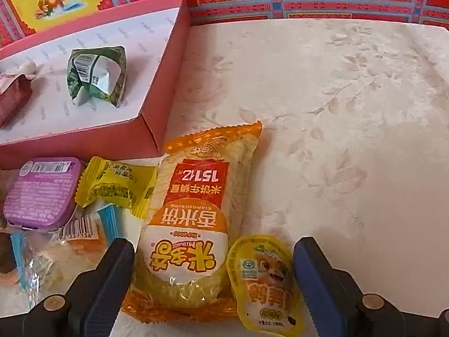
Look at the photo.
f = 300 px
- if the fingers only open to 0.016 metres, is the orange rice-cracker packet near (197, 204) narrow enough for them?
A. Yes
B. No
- B.
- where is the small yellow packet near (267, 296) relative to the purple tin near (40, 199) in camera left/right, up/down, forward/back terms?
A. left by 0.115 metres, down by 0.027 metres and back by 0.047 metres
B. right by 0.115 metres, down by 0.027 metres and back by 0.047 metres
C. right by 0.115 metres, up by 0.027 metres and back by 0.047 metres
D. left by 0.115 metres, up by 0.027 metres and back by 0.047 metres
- B.
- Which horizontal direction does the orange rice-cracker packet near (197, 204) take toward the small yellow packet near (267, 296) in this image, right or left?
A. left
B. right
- B.
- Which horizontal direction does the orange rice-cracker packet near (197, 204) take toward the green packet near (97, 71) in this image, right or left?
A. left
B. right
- A.
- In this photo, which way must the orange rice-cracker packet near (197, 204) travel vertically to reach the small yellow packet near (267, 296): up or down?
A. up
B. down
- B.
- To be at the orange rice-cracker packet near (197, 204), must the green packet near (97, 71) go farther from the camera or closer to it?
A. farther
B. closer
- B.
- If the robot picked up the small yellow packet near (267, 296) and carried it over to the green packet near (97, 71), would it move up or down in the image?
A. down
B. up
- B.
